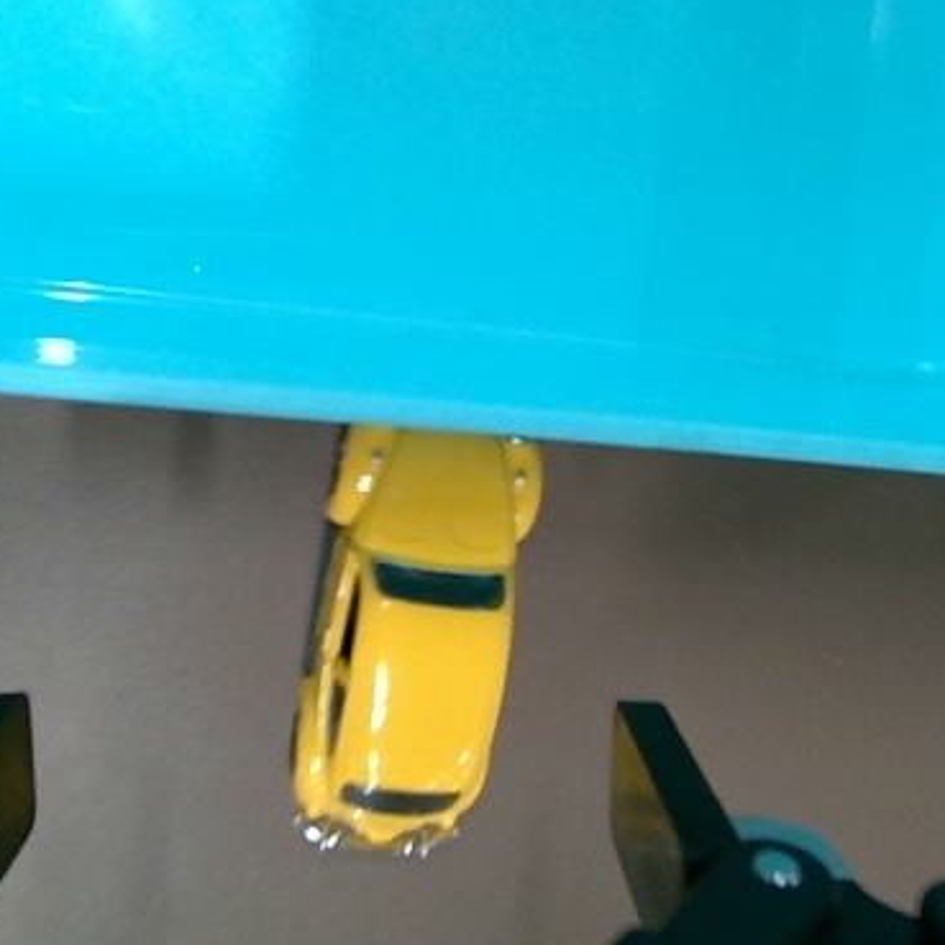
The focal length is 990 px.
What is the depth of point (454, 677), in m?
0.22
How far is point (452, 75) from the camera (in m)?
0.23
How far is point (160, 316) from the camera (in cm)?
22.0
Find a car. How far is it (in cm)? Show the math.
Location: (408, 656)
Opposite edges: (314, 627), (511, 656)
Span in pixels = √((511 - 314)² + (656 - 627)²) = 199 px
Real span ≈ 4.7 cm
Depth = focal length · real span / span in pixels = 990 · 4.7 / 199 = 23.4 cm
